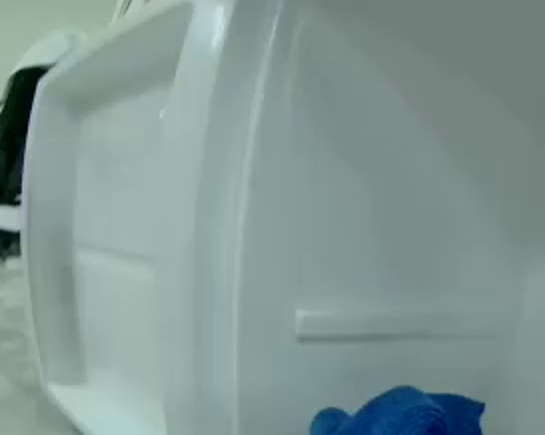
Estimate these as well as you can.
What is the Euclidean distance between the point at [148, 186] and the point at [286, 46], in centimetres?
Roughly 15.1 cm.
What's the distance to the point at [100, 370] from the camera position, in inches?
Approximately 10.9 in.
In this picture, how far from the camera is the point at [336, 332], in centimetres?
Close to 12.4 cm.
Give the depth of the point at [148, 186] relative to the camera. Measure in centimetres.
Around 23.3 cm.
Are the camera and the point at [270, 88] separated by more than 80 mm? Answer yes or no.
yes
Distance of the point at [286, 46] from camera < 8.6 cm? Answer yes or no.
no
